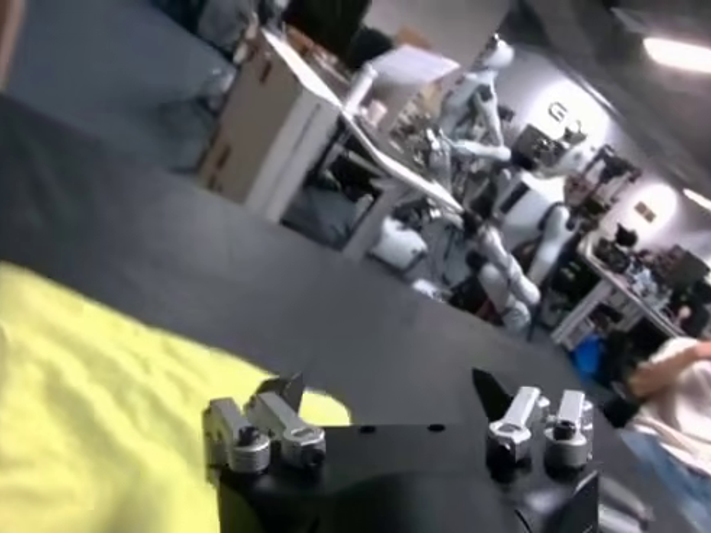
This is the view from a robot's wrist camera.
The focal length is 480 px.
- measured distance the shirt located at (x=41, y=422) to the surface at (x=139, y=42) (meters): 4.52
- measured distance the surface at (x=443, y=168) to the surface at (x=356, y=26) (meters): 1.16
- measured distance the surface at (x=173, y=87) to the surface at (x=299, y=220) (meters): 1.65
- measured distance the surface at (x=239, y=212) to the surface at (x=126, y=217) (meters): 0.16
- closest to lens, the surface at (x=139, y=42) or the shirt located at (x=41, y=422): shirt located at (x=41, y=422)
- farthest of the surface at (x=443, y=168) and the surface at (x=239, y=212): surface at (x=443, y=168)
